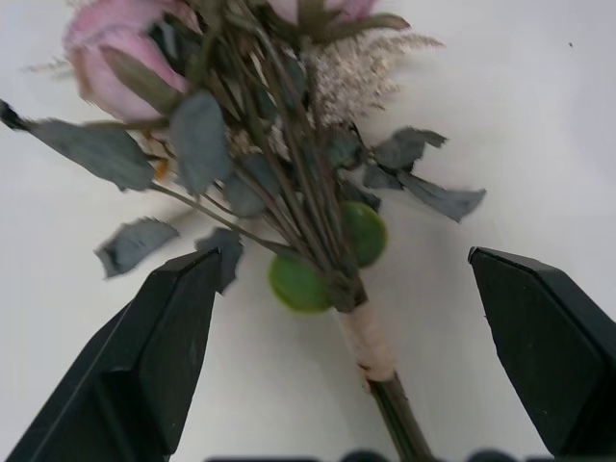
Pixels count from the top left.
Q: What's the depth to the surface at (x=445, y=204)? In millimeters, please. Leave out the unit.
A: 167
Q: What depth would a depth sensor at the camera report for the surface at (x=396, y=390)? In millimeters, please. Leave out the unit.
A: 138
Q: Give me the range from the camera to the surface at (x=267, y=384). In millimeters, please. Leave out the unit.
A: 152
